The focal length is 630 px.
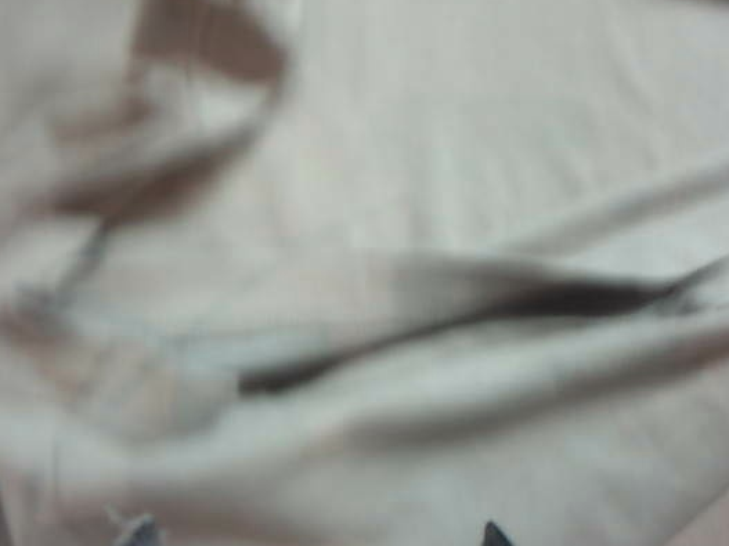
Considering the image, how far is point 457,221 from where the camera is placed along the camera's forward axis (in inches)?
8.92

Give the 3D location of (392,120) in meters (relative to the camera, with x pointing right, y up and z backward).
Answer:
(0.010, 0.054, -0.224)

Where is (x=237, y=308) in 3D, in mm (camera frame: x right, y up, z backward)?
(-39, -11, -192)

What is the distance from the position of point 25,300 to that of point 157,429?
0.161 feet

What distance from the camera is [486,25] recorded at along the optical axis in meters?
0.250

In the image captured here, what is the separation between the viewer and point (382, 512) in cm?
19.6

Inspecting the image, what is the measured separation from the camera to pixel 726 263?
0.280 meters

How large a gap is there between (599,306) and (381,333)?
0.095 m

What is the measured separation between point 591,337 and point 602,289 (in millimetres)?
20

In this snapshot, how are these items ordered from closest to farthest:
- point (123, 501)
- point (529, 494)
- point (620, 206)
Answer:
point (123, 501) < point (529, 494) < point (620, 206)

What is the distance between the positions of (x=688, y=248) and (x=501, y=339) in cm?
10.8

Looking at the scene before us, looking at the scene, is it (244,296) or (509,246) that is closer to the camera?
(244,296)

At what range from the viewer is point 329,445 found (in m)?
0.194

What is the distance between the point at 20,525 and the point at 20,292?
0.196 ft

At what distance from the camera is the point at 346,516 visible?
0.628ft

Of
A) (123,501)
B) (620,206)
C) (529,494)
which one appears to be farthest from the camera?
(620,206)

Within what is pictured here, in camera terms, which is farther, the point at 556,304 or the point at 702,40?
the point at 702,40

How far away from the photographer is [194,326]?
0.611 ft

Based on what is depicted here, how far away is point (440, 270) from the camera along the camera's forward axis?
8.67 inches

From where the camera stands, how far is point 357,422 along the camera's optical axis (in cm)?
19.9

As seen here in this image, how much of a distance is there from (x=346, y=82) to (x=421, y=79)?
0.098 feet

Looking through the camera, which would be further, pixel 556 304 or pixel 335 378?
pixel 556 304

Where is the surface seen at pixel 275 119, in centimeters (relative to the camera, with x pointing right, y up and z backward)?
(-2.9, 5.0, -20.8)
